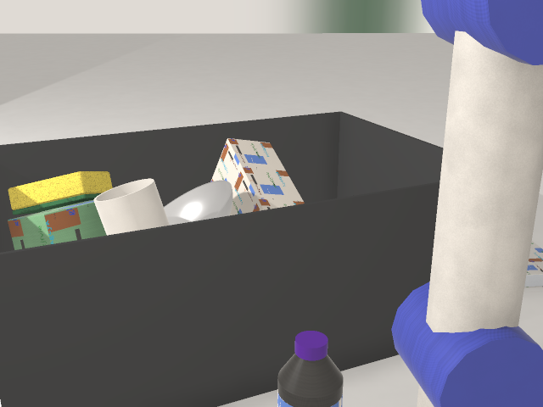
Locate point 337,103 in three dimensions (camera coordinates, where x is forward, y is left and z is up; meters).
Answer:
(2.330, -0.239, 0.363)

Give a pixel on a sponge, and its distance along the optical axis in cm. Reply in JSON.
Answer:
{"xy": [58, 192], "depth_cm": 82.0}

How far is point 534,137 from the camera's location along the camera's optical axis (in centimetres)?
37.4

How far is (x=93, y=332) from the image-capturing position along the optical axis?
0.612m

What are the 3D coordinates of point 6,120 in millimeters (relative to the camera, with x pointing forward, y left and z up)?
(2054, 851, 266)

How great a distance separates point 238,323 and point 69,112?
1694mm

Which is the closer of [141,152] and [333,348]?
[333,348]

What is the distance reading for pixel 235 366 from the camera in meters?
0.697

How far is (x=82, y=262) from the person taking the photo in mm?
586

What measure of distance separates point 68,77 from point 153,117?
999 mm

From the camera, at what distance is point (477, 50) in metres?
0.364

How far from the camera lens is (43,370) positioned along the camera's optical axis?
60.2cm

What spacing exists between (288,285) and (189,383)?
0.483 ft

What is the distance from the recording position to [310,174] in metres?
1.132

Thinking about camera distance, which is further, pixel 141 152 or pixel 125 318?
pixel 141 152

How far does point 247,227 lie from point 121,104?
1.779 meters

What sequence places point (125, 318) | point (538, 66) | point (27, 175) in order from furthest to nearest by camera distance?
1. point (27, 175)
2. point (125, 318)
3. point (538, 66)

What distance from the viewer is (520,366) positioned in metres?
0.412
